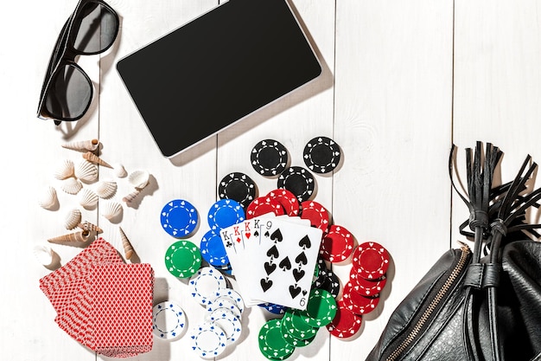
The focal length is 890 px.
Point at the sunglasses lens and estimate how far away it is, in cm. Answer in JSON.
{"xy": [68, 93], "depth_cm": 92.2}
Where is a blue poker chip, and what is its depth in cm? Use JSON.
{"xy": [179, 218], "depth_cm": 92.4}
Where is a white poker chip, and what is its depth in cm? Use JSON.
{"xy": [168, 320], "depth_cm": 92.7}
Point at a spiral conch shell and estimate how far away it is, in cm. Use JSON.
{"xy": [71, 238], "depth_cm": 92.5}
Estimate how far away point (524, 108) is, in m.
0.924
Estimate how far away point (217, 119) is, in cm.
92.0
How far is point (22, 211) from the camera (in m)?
0.936
